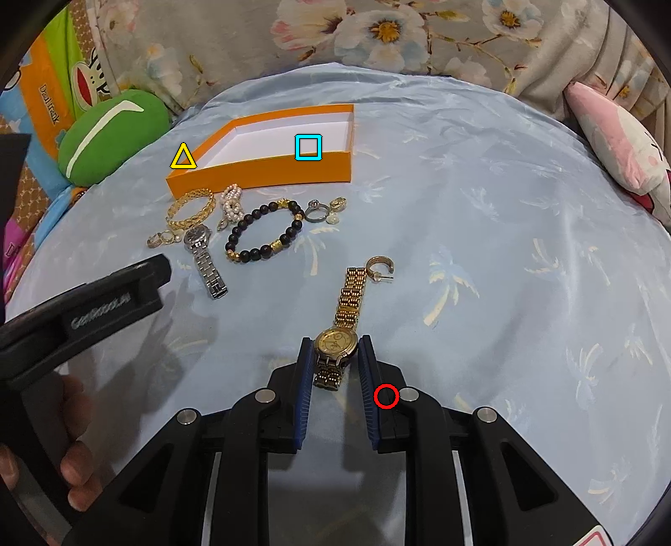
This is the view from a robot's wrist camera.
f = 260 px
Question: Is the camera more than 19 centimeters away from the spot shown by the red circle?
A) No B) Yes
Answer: A) No

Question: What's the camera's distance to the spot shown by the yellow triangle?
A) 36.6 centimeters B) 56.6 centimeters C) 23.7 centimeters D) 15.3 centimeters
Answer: A) 36.6 centimeters

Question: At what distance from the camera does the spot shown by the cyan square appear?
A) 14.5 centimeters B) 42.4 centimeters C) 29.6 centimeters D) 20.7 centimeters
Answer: C) 29.6 centimeters

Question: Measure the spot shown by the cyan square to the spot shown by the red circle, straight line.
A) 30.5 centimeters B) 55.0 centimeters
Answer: A) 30.5 centimeters

